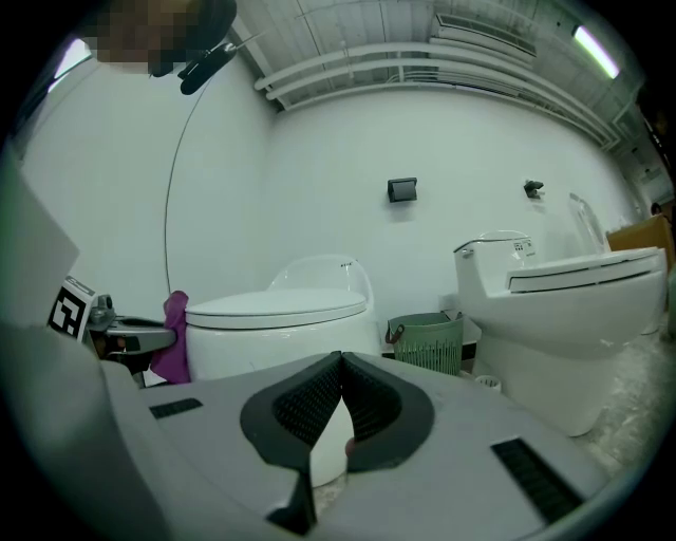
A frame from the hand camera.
Can you tell how far the toilet near <277, 327> is from the camera?
a) 3.7 inches
b) 6.9 inches
b
Can you tell how far pixel <462, 371> is from the camera?
a) 11.0 inches
b) 5.2 inches
c) 48.4 inches
d) 23.0 inches
d
Can you tell how far pixel <254, 275> is from the camera?
a) 44.9 inches
b) 21.0 inches
c) 96.3 inches
a
Can you tell how far pixel <349, 229> is from the camera?
a) 19.4 inches
b) 39.8 inches
c) 9.5 inches
b
